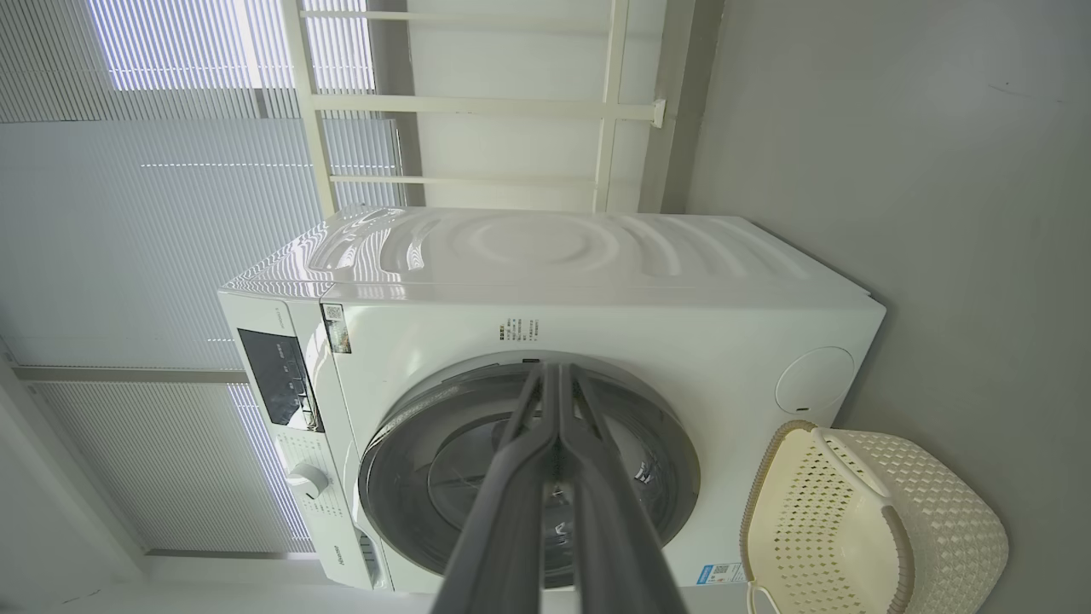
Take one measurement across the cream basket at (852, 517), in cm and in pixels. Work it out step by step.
True span ~ 26.2 cm
Edge pixels: (743, 517), (997, 517)
Span in the image = 997 - 743 = 254 px
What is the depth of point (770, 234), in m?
0.744
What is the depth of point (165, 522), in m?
2.010
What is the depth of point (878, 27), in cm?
50.9
